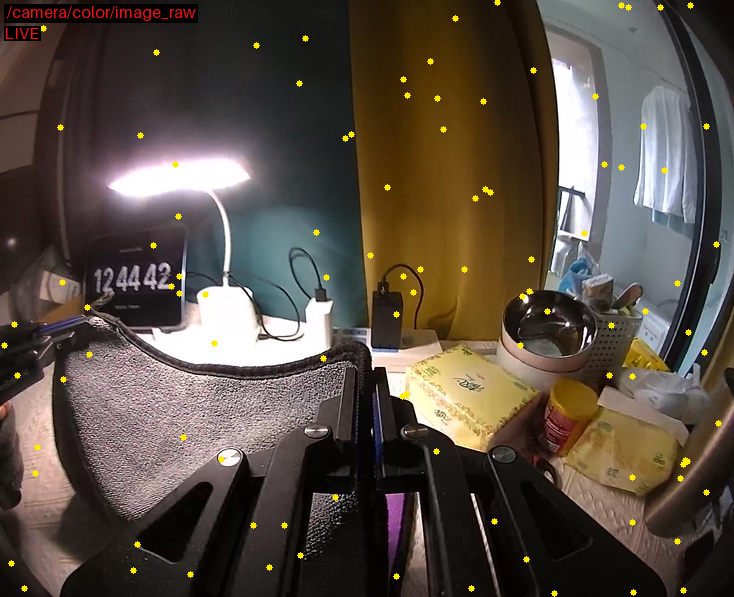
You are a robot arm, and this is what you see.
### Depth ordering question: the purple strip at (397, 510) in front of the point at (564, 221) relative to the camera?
Yes

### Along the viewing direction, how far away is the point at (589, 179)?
The depth of the point at (589, 179) is 140.5 centimetres.

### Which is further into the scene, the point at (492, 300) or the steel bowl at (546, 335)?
Of the point at (492, 300) and the steel bowl at (546, 335), the more distant from the viewpoint is the point at (492, 300).

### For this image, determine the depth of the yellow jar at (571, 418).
The distance between the camera and the yellow jar at (571, 418) comes out to 19.0 centimetres.

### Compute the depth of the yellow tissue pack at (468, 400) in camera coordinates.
The distance between the camera and the yellow tissue pack at (468, 400) comes out to 23.5 centimetres.

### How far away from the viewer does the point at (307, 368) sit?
The point at (307, 368) lies at roughly 15.8 centimetres from the camera.

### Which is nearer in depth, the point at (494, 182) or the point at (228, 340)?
When the point at (494, 182) and the point at (228, 340) are compared by distance to the camera, the closer is the point at (494, 182).

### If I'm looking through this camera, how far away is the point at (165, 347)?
Seen from the camera, the point at (165, 347) lies at a depth of 36.2 centimetres.

